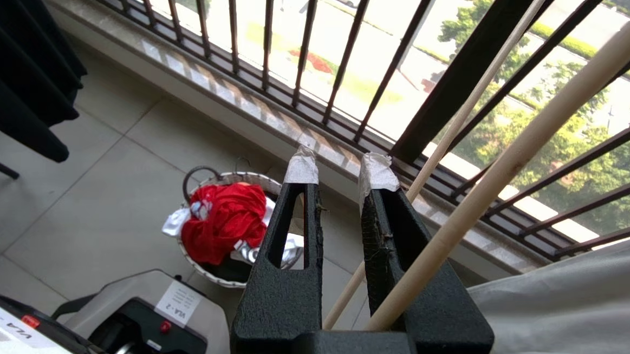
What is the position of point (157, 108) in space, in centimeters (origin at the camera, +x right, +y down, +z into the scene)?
(-68.0, -29.7, 152.1)

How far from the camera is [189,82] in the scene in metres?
1.303

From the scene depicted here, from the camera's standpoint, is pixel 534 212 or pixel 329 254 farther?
pixel 329 254

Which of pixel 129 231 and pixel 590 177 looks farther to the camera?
pixel 129 231

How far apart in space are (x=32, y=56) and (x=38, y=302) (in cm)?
83.6

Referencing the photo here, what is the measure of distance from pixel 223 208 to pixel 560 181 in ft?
2.978

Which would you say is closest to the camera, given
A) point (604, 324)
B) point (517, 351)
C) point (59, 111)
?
point (604, 324)

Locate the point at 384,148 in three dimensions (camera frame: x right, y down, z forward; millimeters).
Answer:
(235, -98, 1203)

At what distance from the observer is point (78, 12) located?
4.427 feet

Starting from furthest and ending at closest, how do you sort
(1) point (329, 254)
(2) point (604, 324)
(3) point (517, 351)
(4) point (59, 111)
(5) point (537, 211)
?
(1) point (329, 254) > (5) point (537, 211) > (4) point (59, 111) > (3) point (517, 351) > (2) point (604, 324)

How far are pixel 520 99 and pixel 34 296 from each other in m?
1.588

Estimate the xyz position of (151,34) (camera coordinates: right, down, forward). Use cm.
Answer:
(-62.1, -54.4, 133.5)

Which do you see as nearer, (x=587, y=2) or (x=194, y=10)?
(x=587, y=2)

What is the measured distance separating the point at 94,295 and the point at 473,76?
1179 mm

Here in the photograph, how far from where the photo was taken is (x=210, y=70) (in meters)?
1.306

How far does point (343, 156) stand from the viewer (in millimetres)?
1235

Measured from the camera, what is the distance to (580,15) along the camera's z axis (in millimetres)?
608

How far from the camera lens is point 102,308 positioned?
0.987 meters

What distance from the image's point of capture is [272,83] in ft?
4.094

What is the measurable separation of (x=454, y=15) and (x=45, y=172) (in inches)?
59.40

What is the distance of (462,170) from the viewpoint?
114.8 cm

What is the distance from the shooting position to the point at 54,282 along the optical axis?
121.3 cm

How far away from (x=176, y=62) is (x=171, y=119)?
11.29 inches
